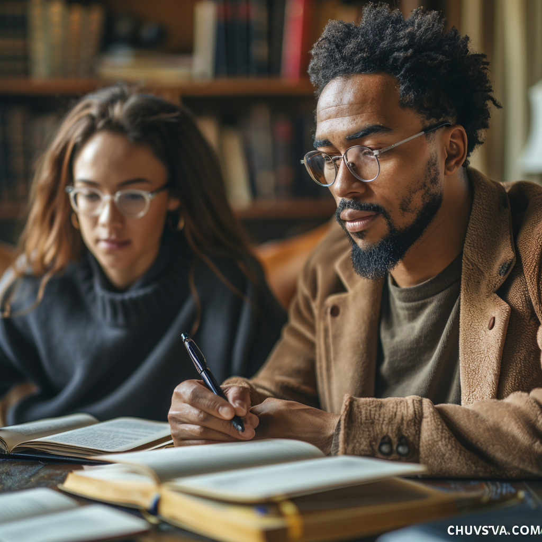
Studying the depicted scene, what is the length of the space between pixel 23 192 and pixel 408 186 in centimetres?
196

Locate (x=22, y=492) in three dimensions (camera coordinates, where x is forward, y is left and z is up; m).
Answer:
(0.69, 0.30, -0.27)

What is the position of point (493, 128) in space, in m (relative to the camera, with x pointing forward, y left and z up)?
(2.38, -0.92, 0.59)

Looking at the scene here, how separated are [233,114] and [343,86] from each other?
5.91 feet

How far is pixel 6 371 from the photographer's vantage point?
163 centimetres

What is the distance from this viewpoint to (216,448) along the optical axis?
78 cm

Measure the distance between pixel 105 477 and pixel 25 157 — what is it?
81.8 inches

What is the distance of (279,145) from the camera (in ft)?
8.16

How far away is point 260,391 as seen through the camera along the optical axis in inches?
44.6

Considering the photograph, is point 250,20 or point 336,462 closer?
point 336,462

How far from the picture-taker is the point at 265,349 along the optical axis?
5.16 feet

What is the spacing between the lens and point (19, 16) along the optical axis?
2.35 meters

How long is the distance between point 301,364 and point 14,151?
179 centimetres

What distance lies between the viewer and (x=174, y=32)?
8.63 ft

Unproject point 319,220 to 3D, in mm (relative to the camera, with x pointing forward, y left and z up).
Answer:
(2711, -230, 238)

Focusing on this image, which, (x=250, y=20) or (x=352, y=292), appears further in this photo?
(x=250, y=20)

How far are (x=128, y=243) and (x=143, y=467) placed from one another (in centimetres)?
91

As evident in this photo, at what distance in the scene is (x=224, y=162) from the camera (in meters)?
2.52

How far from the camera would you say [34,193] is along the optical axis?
1714mm

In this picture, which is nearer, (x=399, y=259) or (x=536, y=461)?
(x=536, y=461)

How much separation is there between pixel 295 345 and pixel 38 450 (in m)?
0.58

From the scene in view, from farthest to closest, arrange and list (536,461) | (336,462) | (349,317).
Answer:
1. (349,317)
2. (536,461)
3. (336,462)

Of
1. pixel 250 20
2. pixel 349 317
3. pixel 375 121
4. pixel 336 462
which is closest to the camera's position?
pixel 336 462
